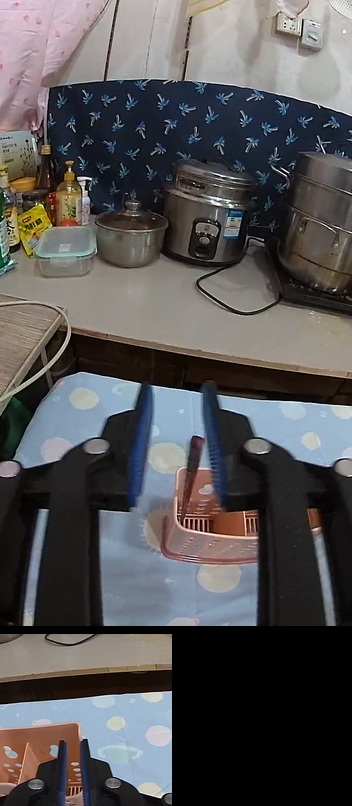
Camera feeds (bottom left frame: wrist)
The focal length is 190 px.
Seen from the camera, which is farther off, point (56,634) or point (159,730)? point (56,634)
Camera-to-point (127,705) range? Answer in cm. 38.7 cm
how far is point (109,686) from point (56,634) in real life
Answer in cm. 28.2 cm
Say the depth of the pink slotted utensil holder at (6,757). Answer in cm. 22.5 cm
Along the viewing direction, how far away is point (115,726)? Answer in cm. 35.6 cm
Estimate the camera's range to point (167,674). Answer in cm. 56.5 cm
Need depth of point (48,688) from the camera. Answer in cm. 58.8 cm
